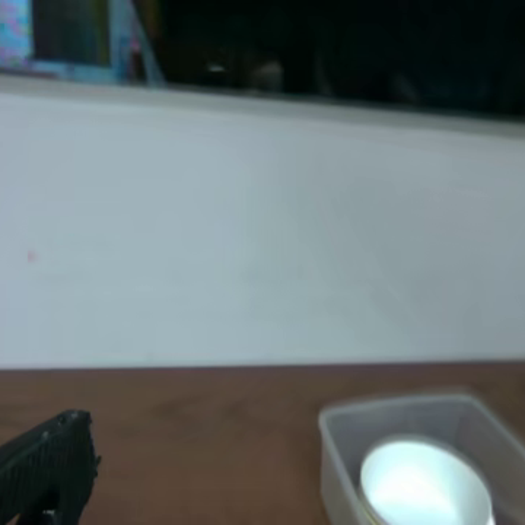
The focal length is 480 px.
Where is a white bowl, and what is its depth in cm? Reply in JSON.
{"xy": [420, 481], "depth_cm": 47.0}
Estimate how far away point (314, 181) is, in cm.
60.9
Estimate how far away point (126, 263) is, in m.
0.605
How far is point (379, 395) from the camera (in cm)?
65.7
